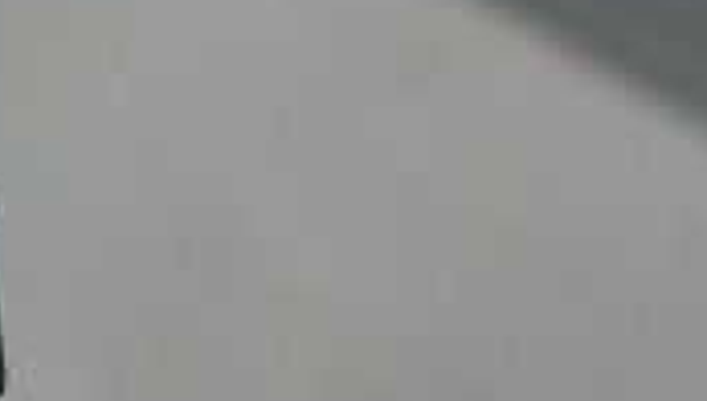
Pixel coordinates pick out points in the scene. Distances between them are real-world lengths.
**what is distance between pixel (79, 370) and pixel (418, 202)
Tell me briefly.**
My estimate is 7.9 centimetres.

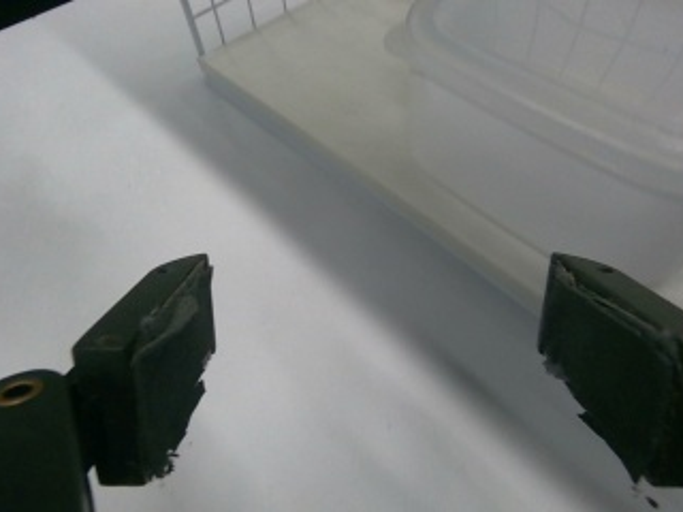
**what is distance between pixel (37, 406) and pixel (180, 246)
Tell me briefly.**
My estimate is 15.9 centimetres.

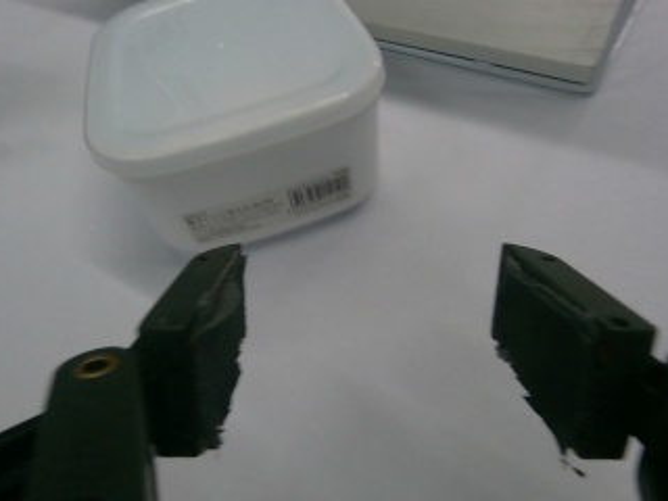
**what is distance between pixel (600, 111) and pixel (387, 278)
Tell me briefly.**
My estimate is 14.4 centimetres.

